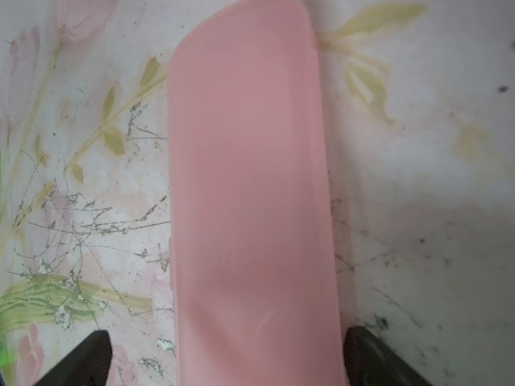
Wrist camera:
**Is the pink case @ <259, 354> located at the right of the gripper, in this picture?
A. Yes B. No**
A

**I'm the arm. In my wrist camera, how far is the pink case @ <259, 354> above or below where I'm pointing?**
0.3 in down

**Estimate the camera's range to the pink case @ <259, 354>.
A. 7.3 in B. 2.1 in C. 1.1 in D. 3.9 in**
D

